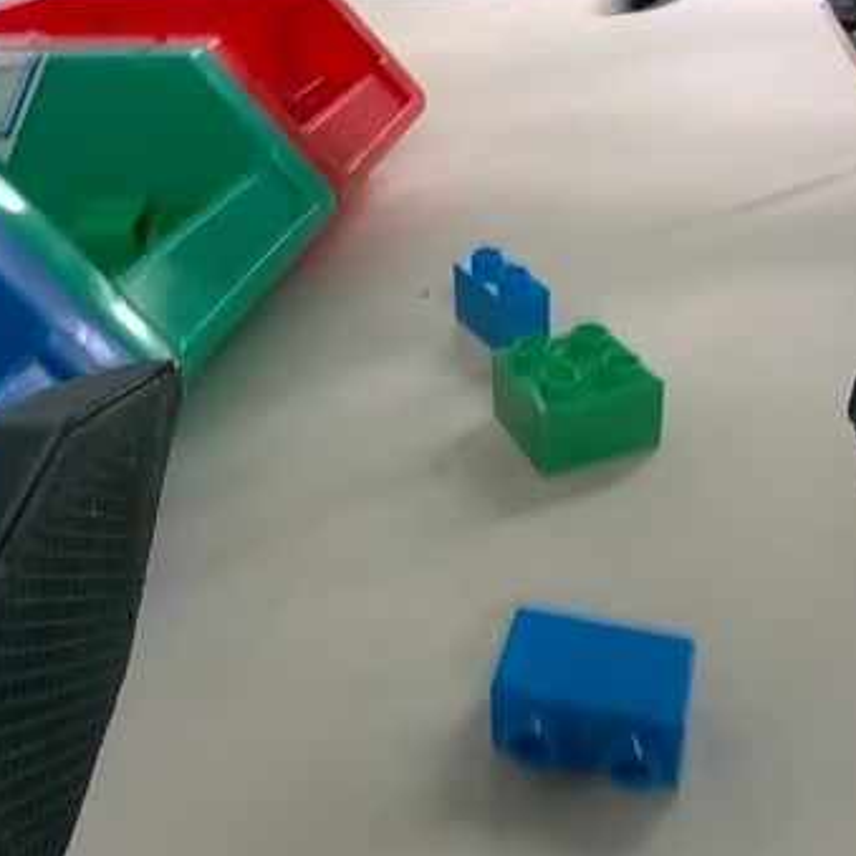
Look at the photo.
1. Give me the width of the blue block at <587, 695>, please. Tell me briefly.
Approximately 0.031m.
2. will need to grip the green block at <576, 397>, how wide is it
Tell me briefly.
Roughly 0.040m.
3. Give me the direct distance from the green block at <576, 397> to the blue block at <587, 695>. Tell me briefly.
Estimated: 0.088m.
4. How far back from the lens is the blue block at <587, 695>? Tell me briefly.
Depth: 0.160m.
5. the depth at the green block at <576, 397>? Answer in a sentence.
It's roughly 0.236m from the lens.
